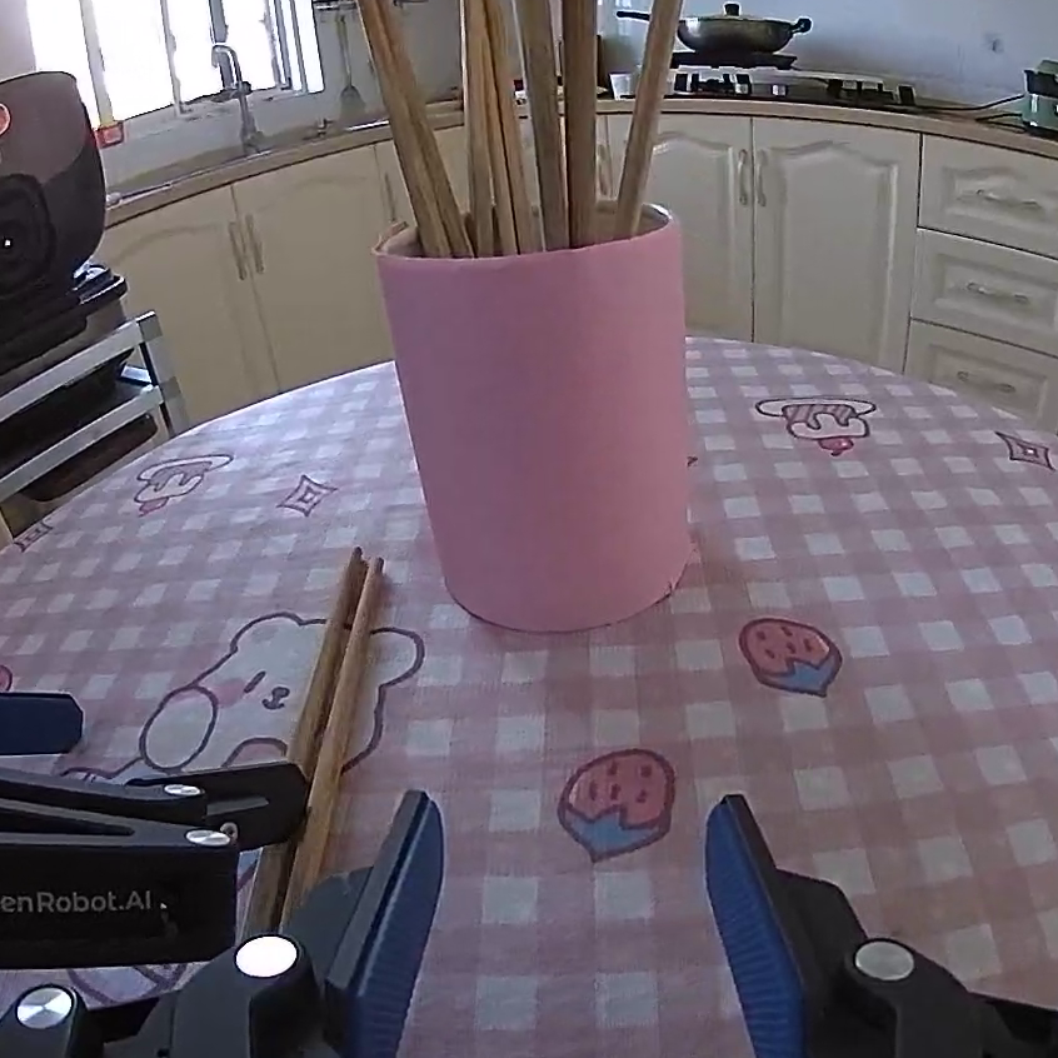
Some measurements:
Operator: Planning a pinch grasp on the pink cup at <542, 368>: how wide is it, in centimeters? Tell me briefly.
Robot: From the image, the width of the pink cup at <542, 368> is estimated at 7.3 centimeters.
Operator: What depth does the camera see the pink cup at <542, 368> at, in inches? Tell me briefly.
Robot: The z-distance from the camera to the pink cup at <542, 368> is 6.7 inches.
